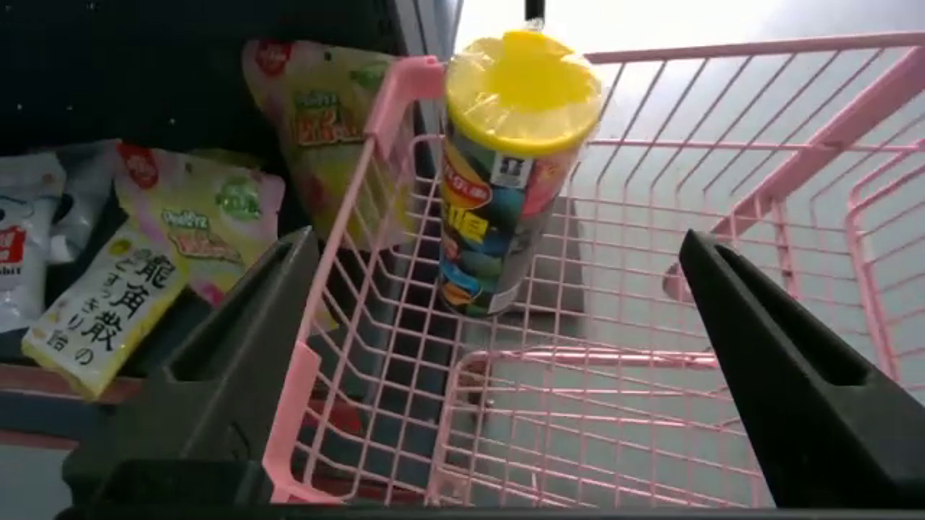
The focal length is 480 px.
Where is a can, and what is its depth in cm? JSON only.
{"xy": [515, 136], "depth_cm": 19.3}
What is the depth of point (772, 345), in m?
0.084
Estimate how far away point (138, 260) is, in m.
0.522
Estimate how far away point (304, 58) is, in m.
0.415
